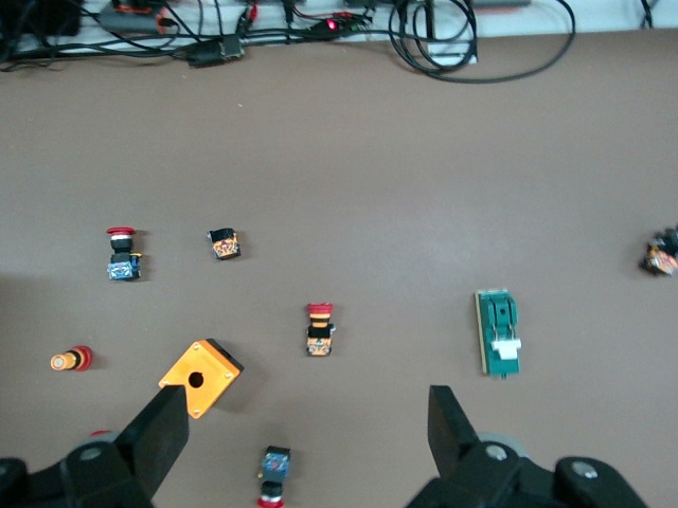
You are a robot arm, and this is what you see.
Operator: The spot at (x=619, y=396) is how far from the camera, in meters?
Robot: 0.599 meters
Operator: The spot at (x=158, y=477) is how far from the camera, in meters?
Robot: 0.128 meters
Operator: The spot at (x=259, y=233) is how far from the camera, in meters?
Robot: 0.633 meters
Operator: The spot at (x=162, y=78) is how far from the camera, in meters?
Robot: 0.661 meters
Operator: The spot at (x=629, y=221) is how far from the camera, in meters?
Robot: 0.627 meters
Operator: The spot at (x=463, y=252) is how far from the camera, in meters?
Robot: 0.626 meters
